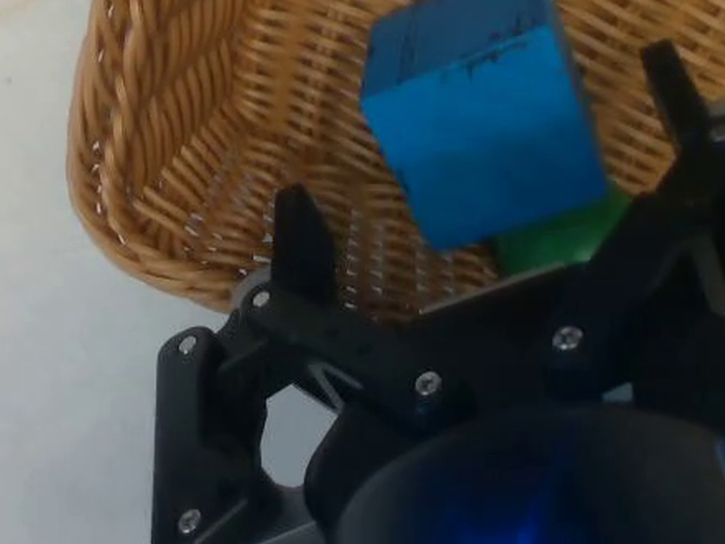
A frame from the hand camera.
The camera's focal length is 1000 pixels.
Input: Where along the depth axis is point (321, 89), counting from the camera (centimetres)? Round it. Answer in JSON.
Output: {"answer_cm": 30}
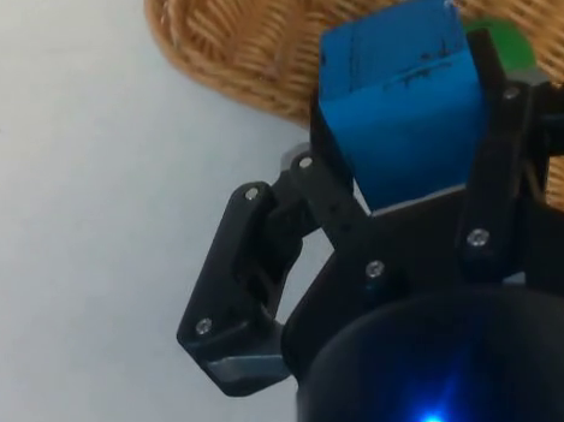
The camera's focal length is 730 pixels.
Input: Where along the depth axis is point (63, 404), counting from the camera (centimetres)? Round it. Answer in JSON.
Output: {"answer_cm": 54}
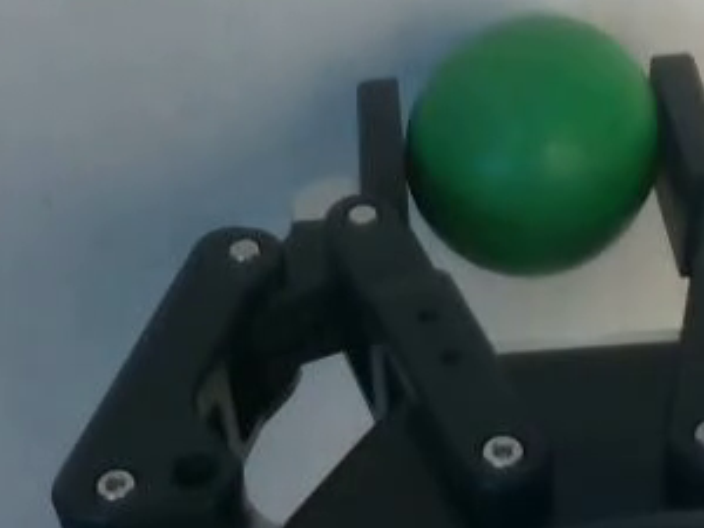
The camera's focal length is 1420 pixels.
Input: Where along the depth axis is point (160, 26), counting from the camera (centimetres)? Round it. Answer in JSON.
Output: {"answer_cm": 27}
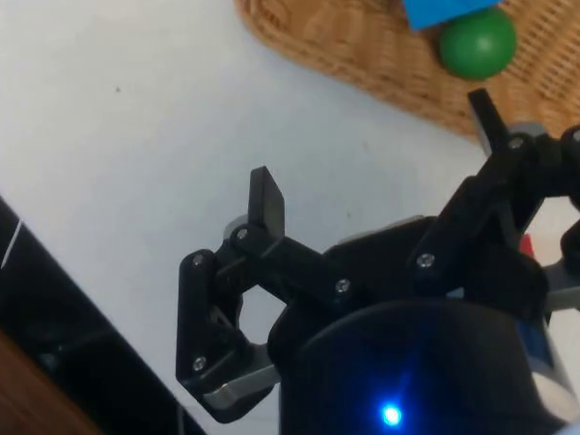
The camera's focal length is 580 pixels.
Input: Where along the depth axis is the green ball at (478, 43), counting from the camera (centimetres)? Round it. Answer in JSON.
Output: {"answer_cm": 33}
